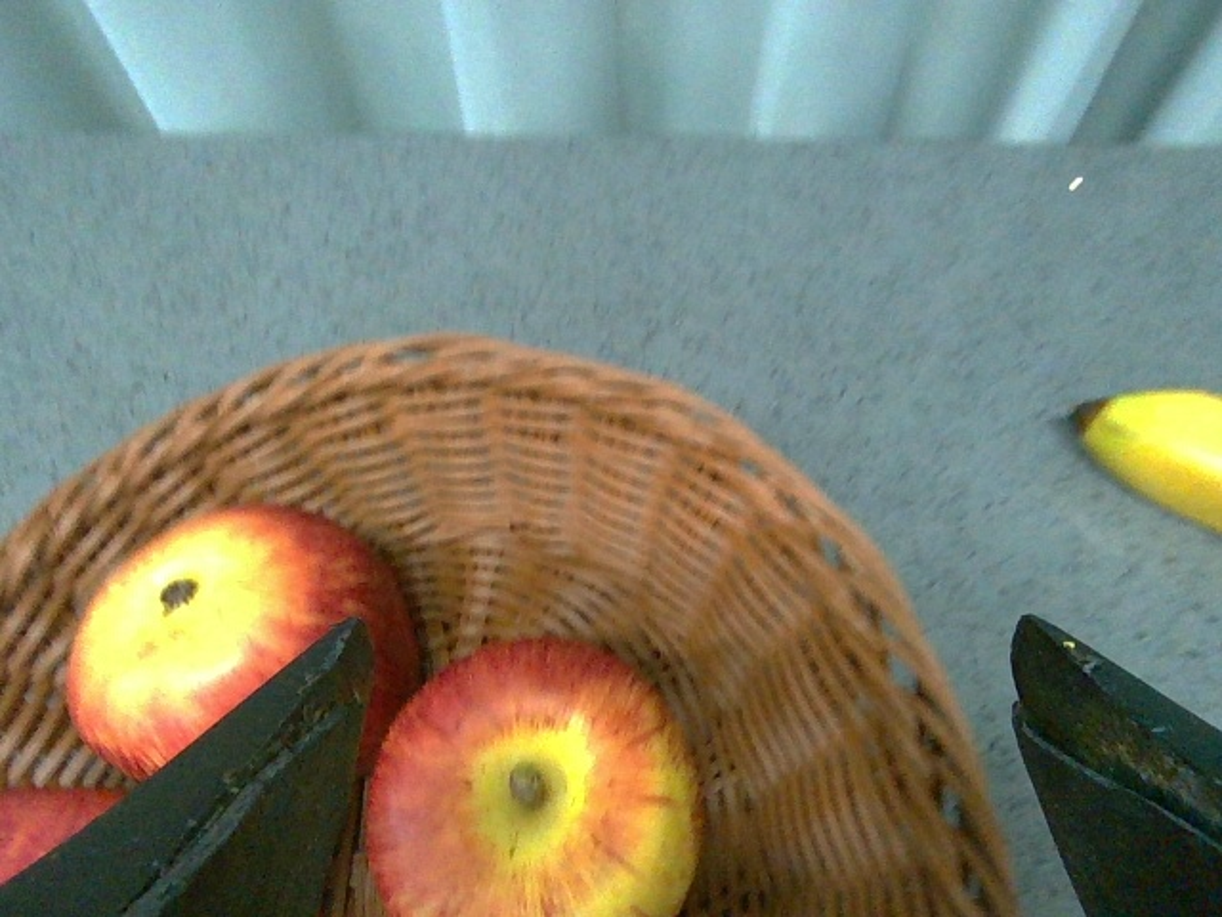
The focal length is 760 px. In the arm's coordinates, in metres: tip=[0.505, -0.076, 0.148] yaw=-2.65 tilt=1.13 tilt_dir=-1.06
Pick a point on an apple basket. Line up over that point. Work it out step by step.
Apple basket: at (545, 491)
Going straight down, the gripper lands at: (658, 747)
Gap right in the picture ≈ -0.030 m
Gap up in the picture ≈ 0.080 m
Picture right, in the arm's axes = (cos(yaw), sin(yaw)) = (cos(-2.65), sin(-2.65)) = (-0.882, -0.472)
Picture up, in the arm's axes = (-sin(yaw), cos(yaw)) = (0.472, -0.882)
Move = gap right × picture right + gap up × picture up = -0.030 × (-0.882, -0.472) + 0.080 × (0.472, -0.882) = (0.064, -0.056) m
Goal = tip + move = (0.505, -0.076) + (0.064, -0.056) = (0.569, -0.132) m
Length of the move = √(0.064² + (-0.056)²) = 0.085 m
Lined up before moving (within 0.02 m)? 0.085 ≥ 0.02, so no
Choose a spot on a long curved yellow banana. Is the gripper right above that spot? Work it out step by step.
Long curved yellow banana: at (1156, 438)
Going straight down, the gripper lands at: (658, 747)
Gap right in the picture ≈ 0.162 m
Gap up in the picture ≈ 0.106 m
Picture right, in the arm's axes = (cos(yaw), sin(yaw)) = (cos(-2.65), sin(-2.65)) = (-0.882, -0.472)
Picture up, in the arm's axes = (-sin(yaw), cos(yaw)) = (0.472, -0.882)
Move = gap right × picture right + gap up × picture up = 0.162 × (-0.882, -0.472) + 0.106 × (0.472, -0.882) = (-0.093, -0.170) m
Goal = tip + move = (0.505, -0.076) + (-0.093, -0.170) = (0.412, -0.246) m
Length of the move = √((-0.093)² + (-0.170)²) = 0.194 m
Lined up (within 0.02 m)? 0.194 ≥ 0.02, so no
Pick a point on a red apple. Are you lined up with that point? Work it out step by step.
Red apple: at (41, 820)
Going straight down, the gripper lands at: (658, 747)
Gap right in the picture ≈ -0.114 m
Gap up in the picture ≈ -0.015 m
Picture right, in the arm's axes = (cos(yaw), sin(yaw)) = (cos(-2.65), sin(-2.65)) = (-0.882, -0.472)
Picture up, in the arm's axes = (-sin(yaw), cos(yaw)) = (0.472, -0.882)
Move = gap right × picture right + gap up × picture up = -0.114 × (-0.882, -0.472) + (-0.015) × (0.472, -0.882) = (0.093, 0.067) m
Goal = tip + move = (0.505, -0.076) + (0.093, 0.067) = (0.598, -0.009) m
Length of the move = √(0.093² + 0.067²) = 0.115 m
Lined up (within 0.02 m)? 0.115 ≥ 0.02, so no
